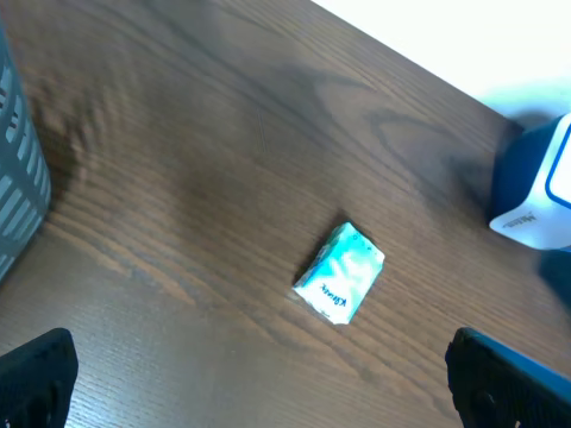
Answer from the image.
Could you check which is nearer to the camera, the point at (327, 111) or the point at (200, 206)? the point at (200, 206)
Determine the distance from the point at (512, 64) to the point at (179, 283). 41.1 cm
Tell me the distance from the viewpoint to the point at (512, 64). 42.8 cm
